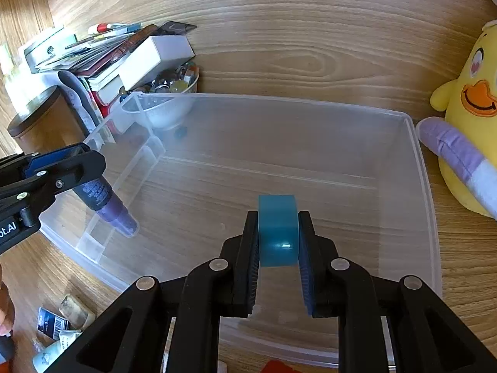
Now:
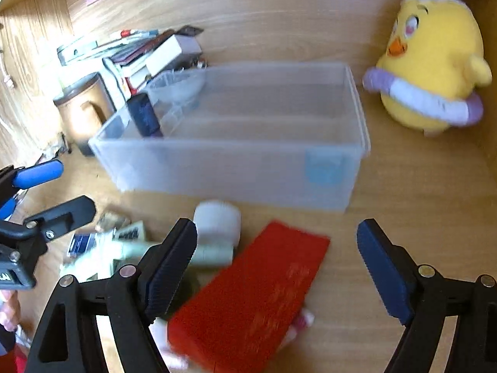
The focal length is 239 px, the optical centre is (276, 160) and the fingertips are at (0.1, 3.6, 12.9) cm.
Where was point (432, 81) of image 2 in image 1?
out of view
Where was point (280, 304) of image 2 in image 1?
out of view
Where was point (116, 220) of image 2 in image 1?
[79, 311]
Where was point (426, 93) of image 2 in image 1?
out of view
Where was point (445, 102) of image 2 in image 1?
out of view
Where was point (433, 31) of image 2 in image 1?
out of view
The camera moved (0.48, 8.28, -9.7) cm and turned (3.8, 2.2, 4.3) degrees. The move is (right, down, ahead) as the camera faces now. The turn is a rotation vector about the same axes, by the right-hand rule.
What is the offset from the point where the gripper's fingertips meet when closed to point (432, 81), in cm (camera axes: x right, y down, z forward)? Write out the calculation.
Match in image 1: out of view, so can't triangulate
Depth ≈ 19.6 cm
Right of the camera ≈ 15.9 cm
Down from the camera ≈ -8.1 cm
From the fingertips = (right, down, depth) - fingertips = (15.9, -8.1, 19.6) - (0.1, 3.6, 12.9) = (15.8, -11.7, 6.7) cm
Between the fingers? no
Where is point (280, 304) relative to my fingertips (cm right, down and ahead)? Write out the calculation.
Match in image 1: out of view, so can't triangulate
Depth ≈ 12.0 cm
Right of the camera ≈ 0.3 cm
Down from the camera ≈ 8.3 cm
From the fingertips = (right, down, depth) - fingertips = (0.3, 8.3, 12.0) - (0.1, 3.6, 12.9) = (0.2, 4.7, -0.9) cm
Between the fingers? no
